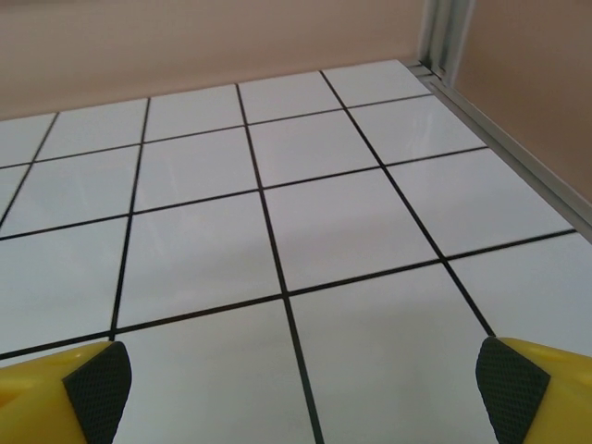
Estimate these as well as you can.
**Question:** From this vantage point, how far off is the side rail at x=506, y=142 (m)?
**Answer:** About 0.334 metres

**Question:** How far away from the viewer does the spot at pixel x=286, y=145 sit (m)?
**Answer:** About 0.326 metres

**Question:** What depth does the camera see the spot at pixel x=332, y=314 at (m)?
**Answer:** About 0.205 metres

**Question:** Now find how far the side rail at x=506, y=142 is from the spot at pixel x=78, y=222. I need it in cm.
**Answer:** About 37.0 centimetres

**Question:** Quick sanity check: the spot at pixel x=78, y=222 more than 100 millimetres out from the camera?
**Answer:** Yes

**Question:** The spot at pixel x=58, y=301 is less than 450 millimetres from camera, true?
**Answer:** Yes

